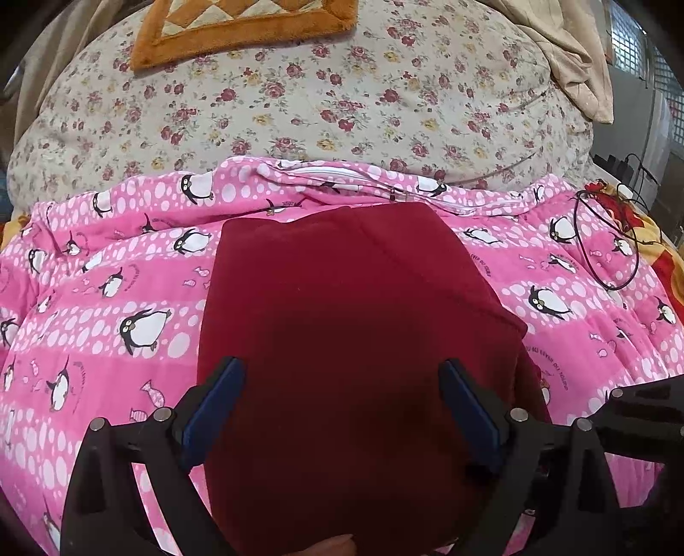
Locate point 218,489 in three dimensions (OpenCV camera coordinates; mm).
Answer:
(-54, 89, 80)

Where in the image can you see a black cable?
(606, 239)

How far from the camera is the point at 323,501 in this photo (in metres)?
0.079

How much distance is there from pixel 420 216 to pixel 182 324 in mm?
209

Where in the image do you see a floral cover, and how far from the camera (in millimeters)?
[321,99], 324 millimeters

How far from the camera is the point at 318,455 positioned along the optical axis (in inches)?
3.64

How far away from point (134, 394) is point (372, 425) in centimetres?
15.5

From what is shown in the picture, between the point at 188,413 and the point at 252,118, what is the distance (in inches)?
15.09

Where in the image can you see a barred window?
[632, 46]

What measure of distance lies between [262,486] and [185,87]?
1.622 ft

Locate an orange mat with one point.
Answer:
(240, 25)

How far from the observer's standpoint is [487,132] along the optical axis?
0.360 meters

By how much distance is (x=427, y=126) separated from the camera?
0.344 m

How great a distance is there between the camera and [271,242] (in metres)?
0.187

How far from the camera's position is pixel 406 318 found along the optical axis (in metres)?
0.134

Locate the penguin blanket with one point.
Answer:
(107, 308)

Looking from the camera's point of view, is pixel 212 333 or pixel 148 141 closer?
pixel 212 333

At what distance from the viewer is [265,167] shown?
29.9 centimetres

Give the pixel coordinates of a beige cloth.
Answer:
(568, 56)

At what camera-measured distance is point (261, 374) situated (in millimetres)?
117

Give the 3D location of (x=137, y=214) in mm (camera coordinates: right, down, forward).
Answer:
(-299, -105, 286)

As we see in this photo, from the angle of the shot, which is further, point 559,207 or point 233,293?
point 559,207
